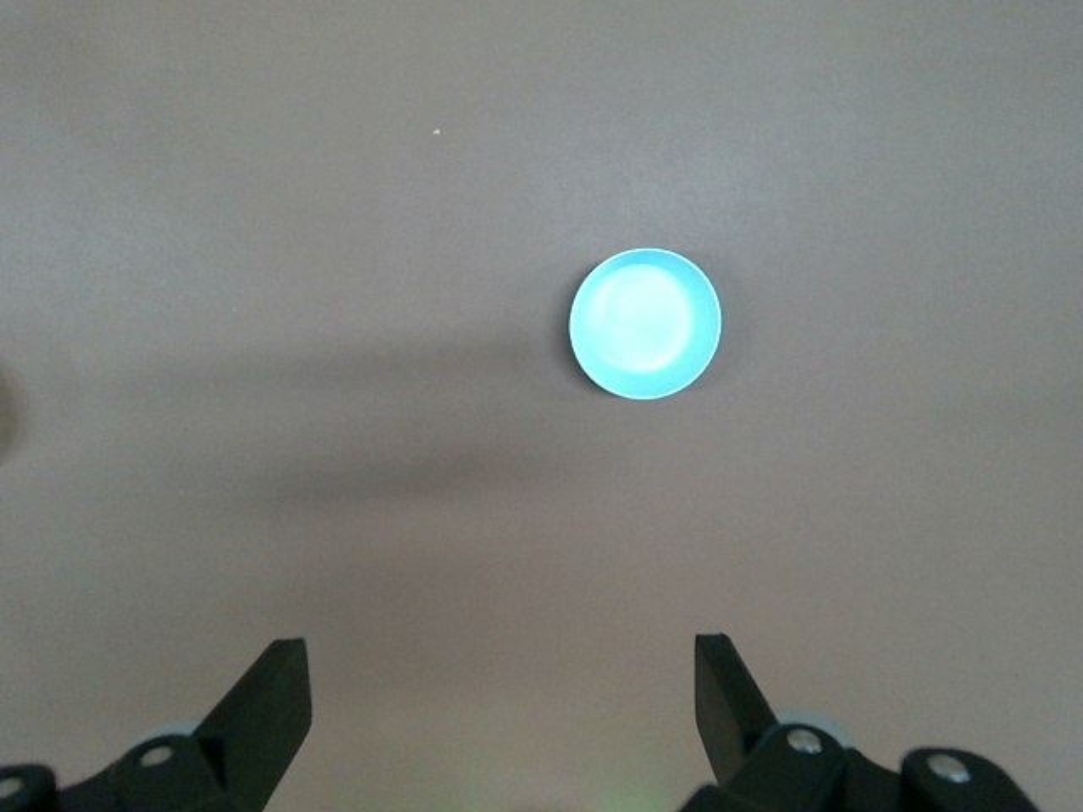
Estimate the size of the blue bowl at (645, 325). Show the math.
Actual size: about 12.2 cm
Edges: (571, 323), (721, 323)
Apparent size = 721 - 571 = 150 px
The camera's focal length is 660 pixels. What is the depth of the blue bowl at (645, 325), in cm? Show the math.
Depth = focal length * actual size / apparent size = 660 * 12.2 / 150 = 53.7 cm
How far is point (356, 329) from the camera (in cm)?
56.4
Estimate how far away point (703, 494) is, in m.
0.59
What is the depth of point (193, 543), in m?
0.61
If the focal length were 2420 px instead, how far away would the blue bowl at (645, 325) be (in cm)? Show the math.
Depth = focal length * actual size / apparent size = 2420 * 12.2 / 150 = 196.8 cm
